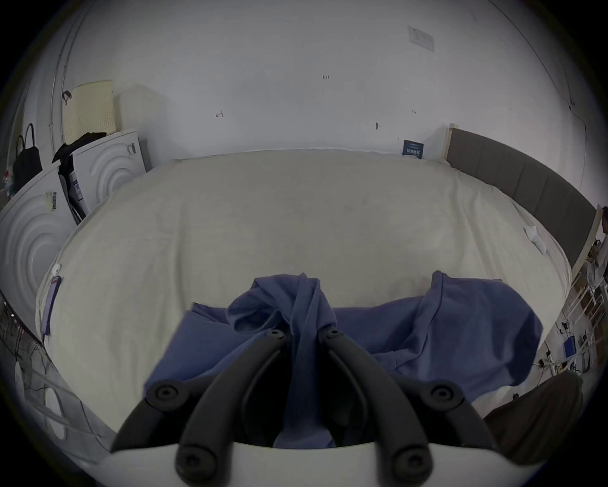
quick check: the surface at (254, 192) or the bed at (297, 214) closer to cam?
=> bed at (297, 214)
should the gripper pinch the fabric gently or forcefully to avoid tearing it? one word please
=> gently
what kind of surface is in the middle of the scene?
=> it's a bed covered with a plain cream-coloured sheet.
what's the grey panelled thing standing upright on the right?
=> it looks like a padded headboard.
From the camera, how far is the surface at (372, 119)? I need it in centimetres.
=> 91.2
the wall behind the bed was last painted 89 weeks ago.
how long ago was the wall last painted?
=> it was last painted 89 weeks ago.
